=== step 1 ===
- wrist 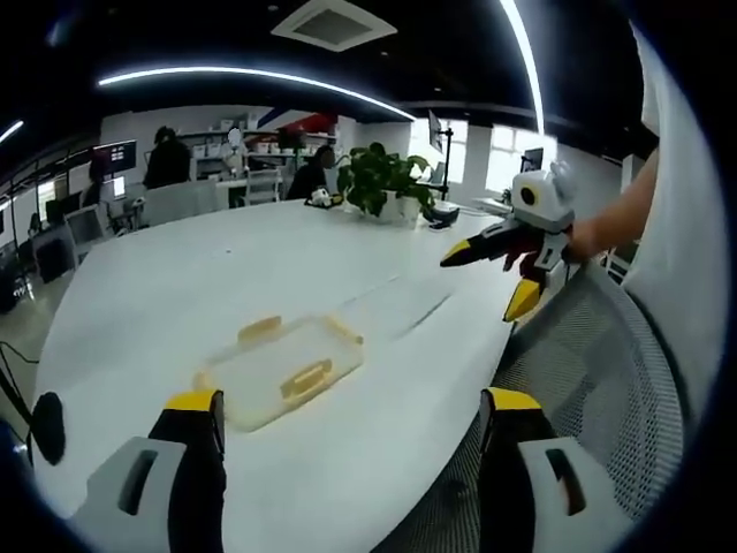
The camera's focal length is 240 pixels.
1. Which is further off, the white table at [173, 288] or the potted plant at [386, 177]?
The potted plant.
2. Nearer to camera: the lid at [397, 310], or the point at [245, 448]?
The point at [245, 448].
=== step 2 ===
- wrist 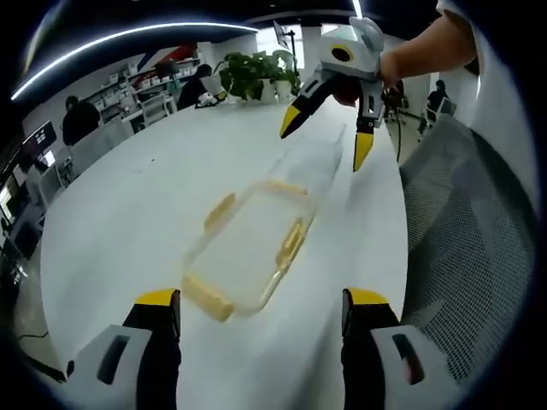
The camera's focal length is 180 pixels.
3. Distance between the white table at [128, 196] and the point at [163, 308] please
About 0.352m.
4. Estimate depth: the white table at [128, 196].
About 0.310m.
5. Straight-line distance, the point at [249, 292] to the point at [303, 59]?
About 5.503m.
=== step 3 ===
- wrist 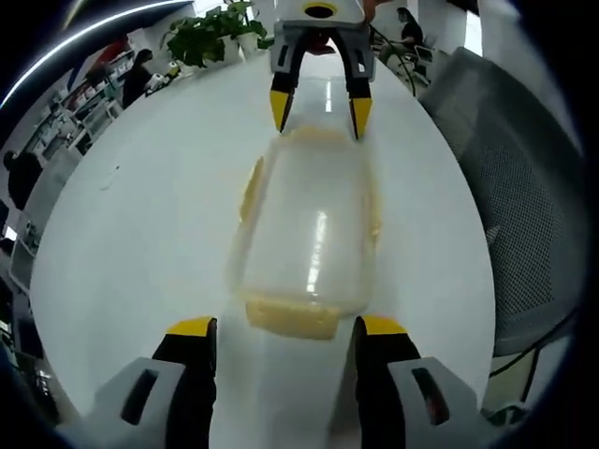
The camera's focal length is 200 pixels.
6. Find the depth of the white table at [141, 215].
About 0.195m.
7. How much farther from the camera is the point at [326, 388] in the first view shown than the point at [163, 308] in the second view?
0.156m.
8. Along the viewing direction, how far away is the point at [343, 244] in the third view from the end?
About 0.642m.
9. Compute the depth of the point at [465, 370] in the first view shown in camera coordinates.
About 0.265m.
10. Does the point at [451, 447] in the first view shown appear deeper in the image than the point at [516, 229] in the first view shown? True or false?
False.
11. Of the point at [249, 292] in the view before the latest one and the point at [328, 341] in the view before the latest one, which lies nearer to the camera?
The point at [328, 341] in the view before the latest one.
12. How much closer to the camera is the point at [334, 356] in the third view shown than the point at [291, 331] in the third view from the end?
0.196m.
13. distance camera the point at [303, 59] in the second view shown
About 3.668m.
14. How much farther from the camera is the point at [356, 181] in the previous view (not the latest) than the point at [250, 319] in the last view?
0.156m.
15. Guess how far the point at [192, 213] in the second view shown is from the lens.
About 0.256m.
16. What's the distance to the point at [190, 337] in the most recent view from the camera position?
About 0.079m.
